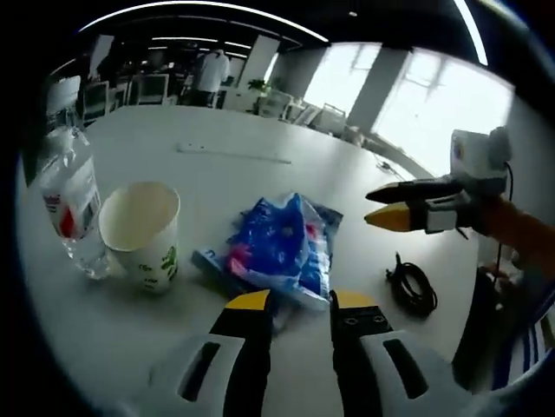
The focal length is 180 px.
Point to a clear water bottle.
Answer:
[71, 195]

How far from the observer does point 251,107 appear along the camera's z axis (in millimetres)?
2678

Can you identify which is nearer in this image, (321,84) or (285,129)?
(285,129)

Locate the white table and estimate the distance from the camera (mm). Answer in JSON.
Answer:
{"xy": [260, 130], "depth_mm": 639}

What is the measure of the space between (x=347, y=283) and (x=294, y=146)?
0.520m

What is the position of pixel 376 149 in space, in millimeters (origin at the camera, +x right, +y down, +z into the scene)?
(1045, -832, 2130)

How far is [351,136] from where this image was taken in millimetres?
1997

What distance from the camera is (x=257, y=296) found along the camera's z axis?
9.1cm

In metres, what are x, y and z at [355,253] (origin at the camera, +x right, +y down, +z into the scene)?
(0.094, 0.062, 0.279)

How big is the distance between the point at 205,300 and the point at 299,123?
1.890 meters

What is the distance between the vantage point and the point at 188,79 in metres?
1.949

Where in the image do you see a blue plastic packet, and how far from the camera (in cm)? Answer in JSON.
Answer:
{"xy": [282, 248], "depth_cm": 18.5}

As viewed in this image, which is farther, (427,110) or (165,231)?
(427,110)

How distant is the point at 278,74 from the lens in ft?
14.578

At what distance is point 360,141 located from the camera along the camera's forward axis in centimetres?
194.1

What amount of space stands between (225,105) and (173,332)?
305.5 centimetres

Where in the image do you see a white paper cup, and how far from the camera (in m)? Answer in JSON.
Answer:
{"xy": [143, 233], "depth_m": 0.127}

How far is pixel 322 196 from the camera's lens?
38.9cm

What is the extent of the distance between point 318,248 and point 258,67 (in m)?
5.829

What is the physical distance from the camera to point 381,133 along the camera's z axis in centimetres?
232.9

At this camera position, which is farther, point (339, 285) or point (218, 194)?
point (218, 194)

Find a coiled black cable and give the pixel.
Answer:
(410, 287)
